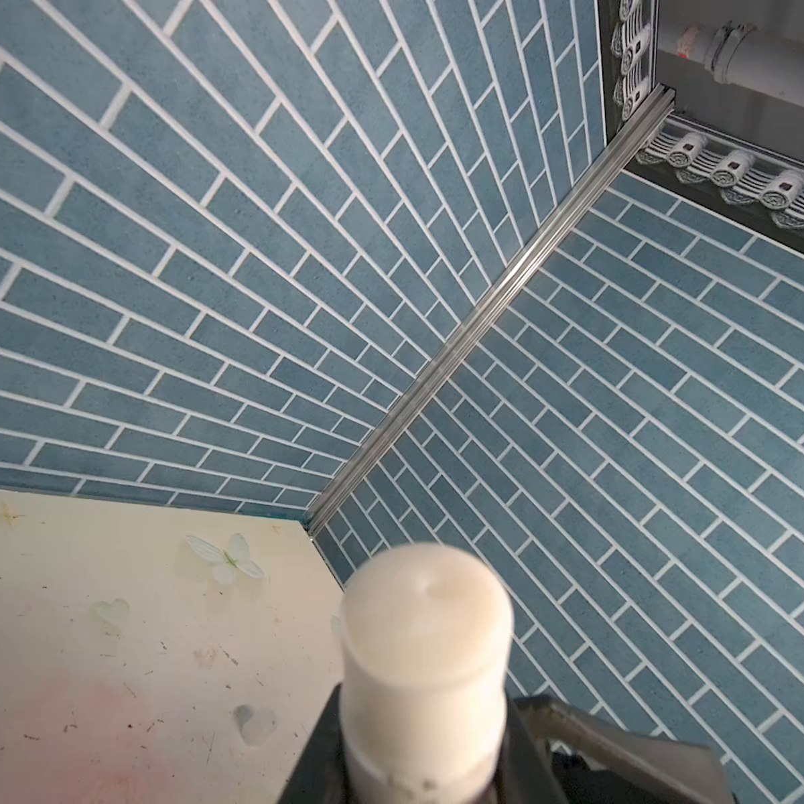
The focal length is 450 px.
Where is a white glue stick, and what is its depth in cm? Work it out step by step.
Position in the image: (425, 618)
Edges: (344, 674), (504, 674)
Apparent span = 504 - 344 = 160 px
Real span ≈ 2.0 cm
Depth = focal length * real span / apparent span = 450 * 2.0 / 160 = 5.6 cm
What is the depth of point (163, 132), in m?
0.38
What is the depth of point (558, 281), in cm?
78.8
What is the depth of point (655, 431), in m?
0.67
